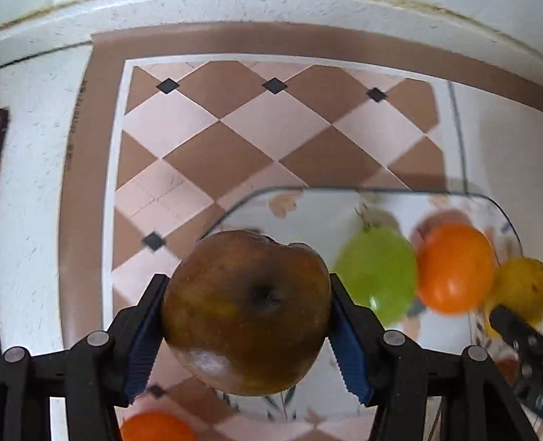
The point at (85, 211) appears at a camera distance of 0.198 m.
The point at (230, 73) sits 0.211 m from the camera.
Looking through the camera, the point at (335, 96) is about 0.216 m away.
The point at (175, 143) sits 0.206 m from the camera.
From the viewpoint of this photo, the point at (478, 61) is 0.228 m away.
